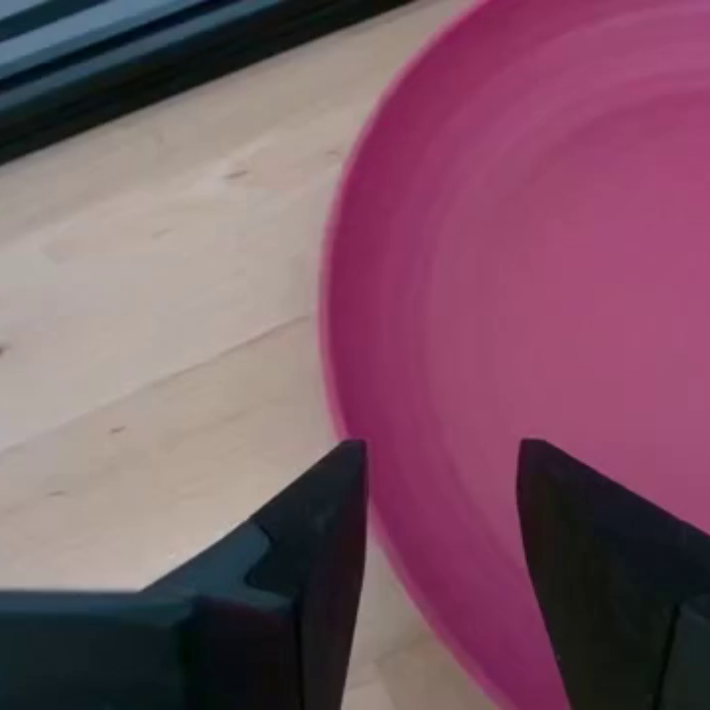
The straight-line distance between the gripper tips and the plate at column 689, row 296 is 5.2 in.
